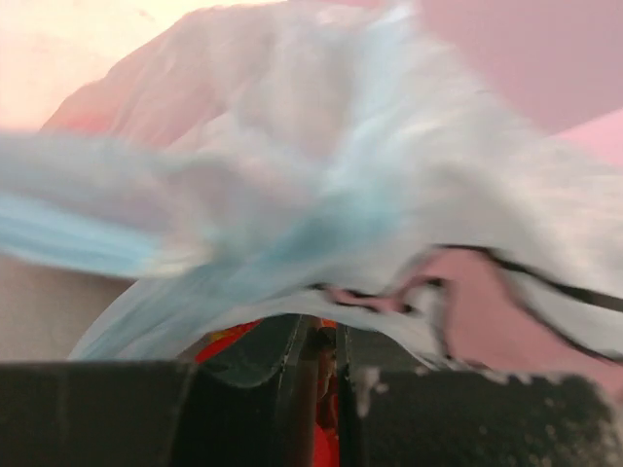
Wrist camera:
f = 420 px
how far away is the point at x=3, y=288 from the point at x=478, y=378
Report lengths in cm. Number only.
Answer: 19.5
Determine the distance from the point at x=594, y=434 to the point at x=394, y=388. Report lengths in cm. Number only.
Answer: 1.4
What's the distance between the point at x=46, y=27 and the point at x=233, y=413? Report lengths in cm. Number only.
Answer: 25.5
